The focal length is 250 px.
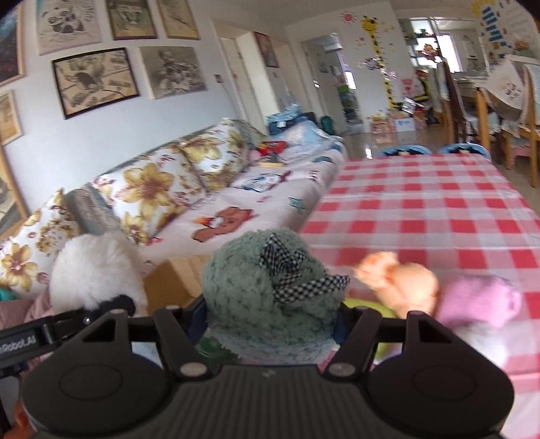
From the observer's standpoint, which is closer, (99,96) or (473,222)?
(473,222)

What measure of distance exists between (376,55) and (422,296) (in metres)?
4.04

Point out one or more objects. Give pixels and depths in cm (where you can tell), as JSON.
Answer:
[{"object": "white fluffy toy", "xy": [96, 270]}, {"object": "pink plush", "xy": [479, 300], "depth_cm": 18.1}, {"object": "green knitted toy", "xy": [266, 300], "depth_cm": 10.5}, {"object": "red-and-white checked cloth", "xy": [421, 206], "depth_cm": 48.3}, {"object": "box", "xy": [178, 274], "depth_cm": 43.9}, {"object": "orange plush", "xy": [401, 280], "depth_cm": 25.1}]

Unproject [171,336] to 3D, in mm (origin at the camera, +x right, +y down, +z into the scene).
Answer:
(-30, 30, 70)

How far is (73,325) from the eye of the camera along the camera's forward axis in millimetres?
159

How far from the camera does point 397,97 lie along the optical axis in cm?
299.3

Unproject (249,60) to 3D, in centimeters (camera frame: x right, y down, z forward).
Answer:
(-22.6, -210.7, 246.6)

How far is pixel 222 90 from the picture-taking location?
1861 mm

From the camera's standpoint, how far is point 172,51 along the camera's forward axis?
1354mm

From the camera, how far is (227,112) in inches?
75.49

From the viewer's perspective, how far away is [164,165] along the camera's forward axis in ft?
3.52

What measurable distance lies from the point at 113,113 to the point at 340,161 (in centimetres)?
136.1

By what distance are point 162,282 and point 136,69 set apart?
1.47 metres

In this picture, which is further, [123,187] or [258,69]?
[258,69]

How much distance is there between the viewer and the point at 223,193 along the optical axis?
1.27 meters

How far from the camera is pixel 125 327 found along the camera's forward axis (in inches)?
2.78

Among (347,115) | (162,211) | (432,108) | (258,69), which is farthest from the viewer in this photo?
(347,115)

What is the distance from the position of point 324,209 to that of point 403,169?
0.34m
